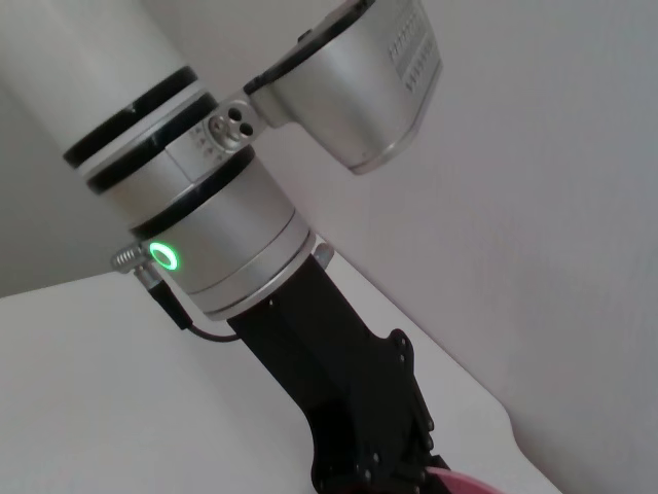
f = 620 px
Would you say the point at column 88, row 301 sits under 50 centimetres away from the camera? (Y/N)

N

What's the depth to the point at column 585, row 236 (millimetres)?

442 millimetres

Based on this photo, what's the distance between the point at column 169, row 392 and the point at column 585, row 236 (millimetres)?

374 millimetres

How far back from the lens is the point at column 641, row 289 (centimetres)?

41.8 centimetres

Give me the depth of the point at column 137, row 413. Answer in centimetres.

54.0 centimetres

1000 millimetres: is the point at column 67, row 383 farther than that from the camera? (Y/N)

N

